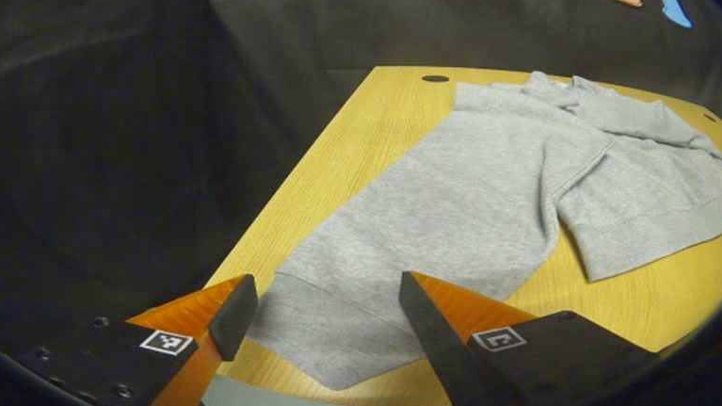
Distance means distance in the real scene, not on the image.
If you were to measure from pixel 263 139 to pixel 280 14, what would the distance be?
0.363 metres

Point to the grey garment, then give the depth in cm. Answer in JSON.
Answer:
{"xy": [479, 202], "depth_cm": 22.0}

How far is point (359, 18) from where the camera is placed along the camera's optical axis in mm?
563

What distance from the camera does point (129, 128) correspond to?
14.49 inches

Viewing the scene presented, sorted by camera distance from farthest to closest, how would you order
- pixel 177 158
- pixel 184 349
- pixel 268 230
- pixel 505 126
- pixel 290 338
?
pixel 177 158
pixel 505 126
pixel 268 230
pixel 290 338
pixel 184 349

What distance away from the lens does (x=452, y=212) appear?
0.212m

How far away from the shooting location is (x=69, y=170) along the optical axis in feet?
0.913

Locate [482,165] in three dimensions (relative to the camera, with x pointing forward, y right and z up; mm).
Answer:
(260, 113, 37)

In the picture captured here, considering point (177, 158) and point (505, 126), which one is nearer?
point (505, 126)

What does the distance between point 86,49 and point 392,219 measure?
468mm

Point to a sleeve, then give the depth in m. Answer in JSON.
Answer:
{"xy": [328, 342], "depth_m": 0.139}

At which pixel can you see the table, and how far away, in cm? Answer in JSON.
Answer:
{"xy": [348, 136], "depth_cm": 32.6}

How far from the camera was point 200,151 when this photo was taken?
1.819ft

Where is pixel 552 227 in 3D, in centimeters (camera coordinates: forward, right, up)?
(18.2, 13.5, -2.3)

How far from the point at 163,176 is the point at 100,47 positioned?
0.296 metres

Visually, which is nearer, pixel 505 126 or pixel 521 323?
pixel 521 323

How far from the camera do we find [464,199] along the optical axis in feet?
0.732

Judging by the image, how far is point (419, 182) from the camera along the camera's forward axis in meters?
0.241

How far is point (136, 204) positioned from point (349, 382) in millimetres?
504

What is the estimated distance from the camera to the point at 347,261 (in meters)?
0.175
